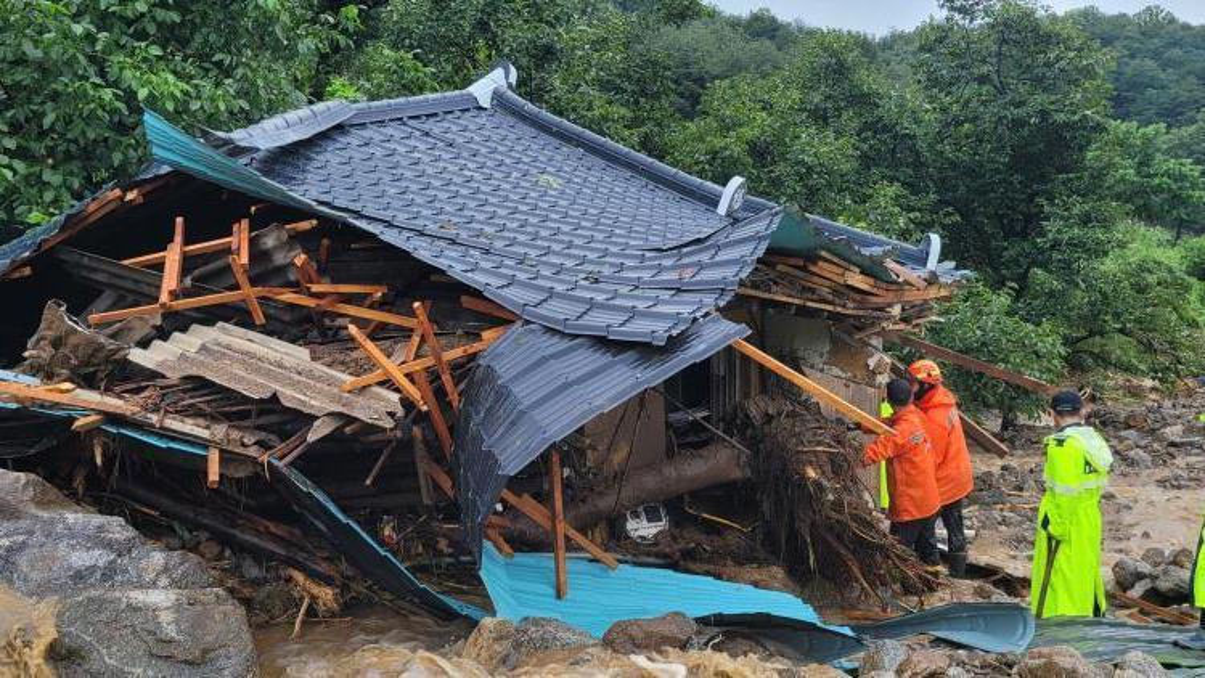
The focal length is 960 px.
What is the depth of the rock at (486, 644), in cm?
448.0
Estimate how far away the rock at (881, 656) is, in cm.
481.6
